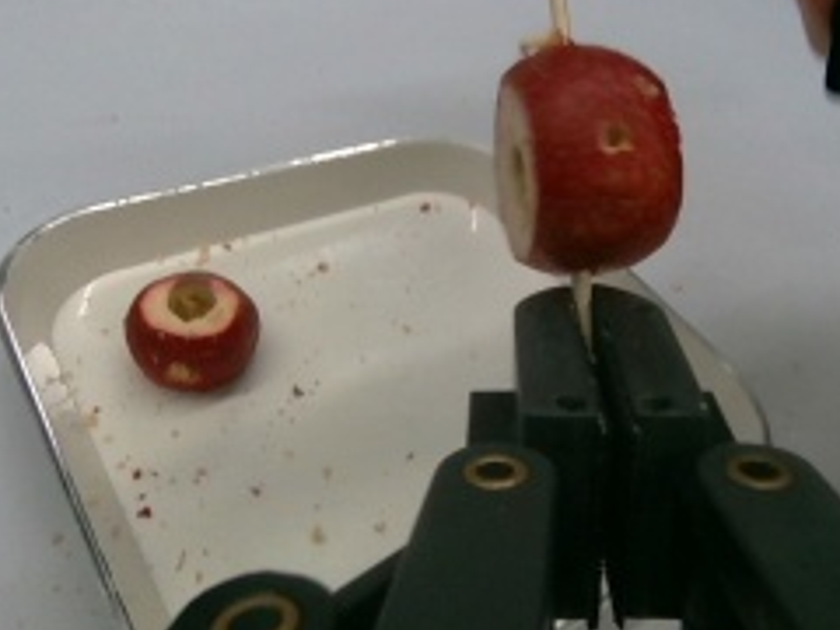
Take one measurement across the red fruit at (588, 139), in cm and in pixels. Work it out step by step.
Physical size ≈ 2.4 cm
Edges: (588, 47), (588, 271)
Apparent size = 271 − 47 = 224 px
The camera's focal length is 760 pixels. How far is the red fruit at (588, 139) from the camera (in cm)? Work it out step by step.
Distance from the camera = focal length × physical size / apparent size = 760 × 2.4 / 224 = 8.1 cm
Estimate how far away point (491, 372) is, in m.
0.20
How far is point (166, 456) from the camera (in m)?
0.17
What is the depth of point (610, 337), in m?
0.09
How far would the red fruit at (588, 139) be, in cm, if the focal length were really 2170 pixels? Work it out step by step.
Distance from the camera = focal length × physical size / apparent size = 2170 × 2.4 / 224 = 23.2 cm
